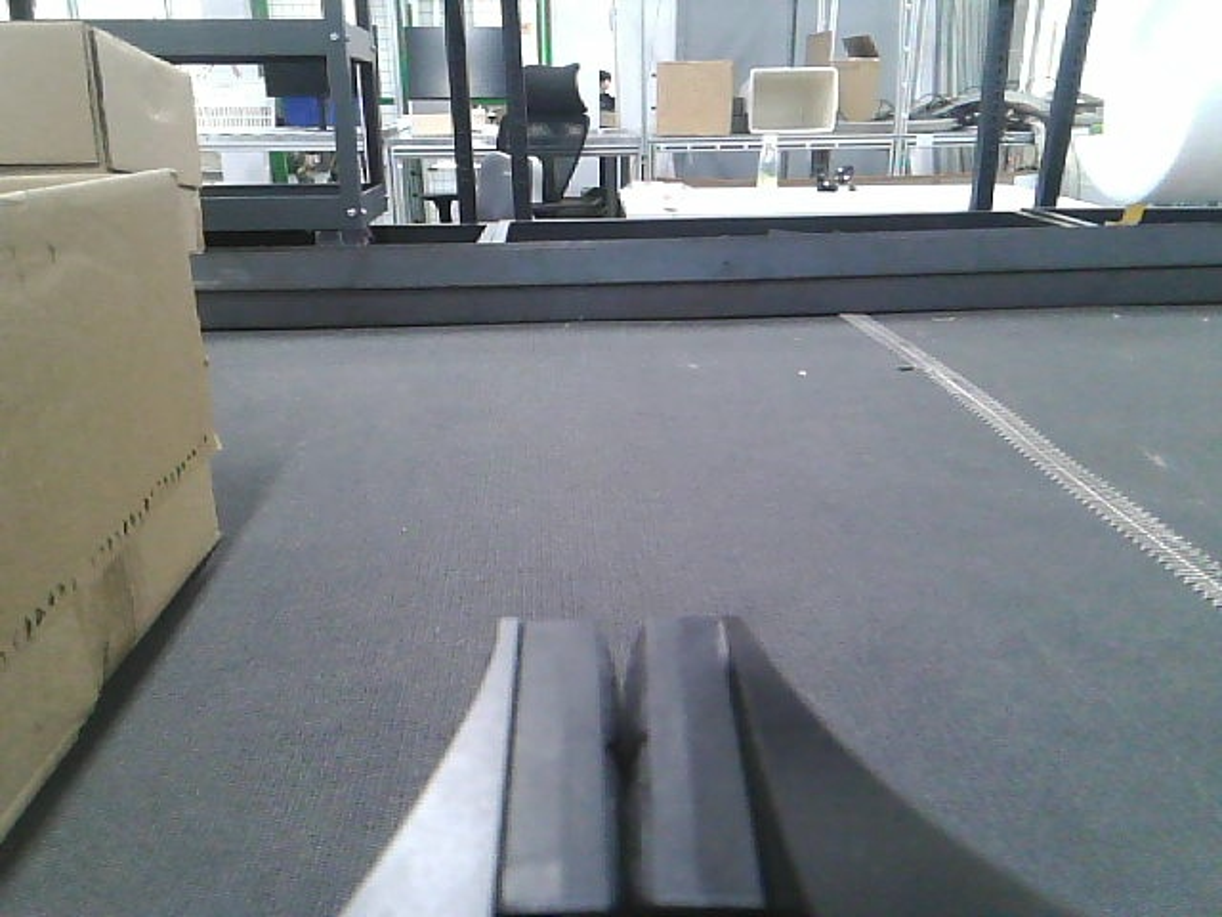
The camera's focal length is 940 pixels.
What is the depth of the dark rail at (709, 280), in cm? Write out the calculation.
True size ~ 8.0 cm
Edge pixels: (708, 239), (710, 317)
Size in the image = sqrt((710 - 708)**2 + (317 - 239)**2) = 78 px
Distance = focal length * true size / size in the image = 940 * 8.0 / 78 = 96.4 cm
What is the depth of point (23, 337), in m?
0.33
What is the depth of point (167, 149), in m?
1.04
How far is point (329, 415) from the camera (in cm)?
70.7
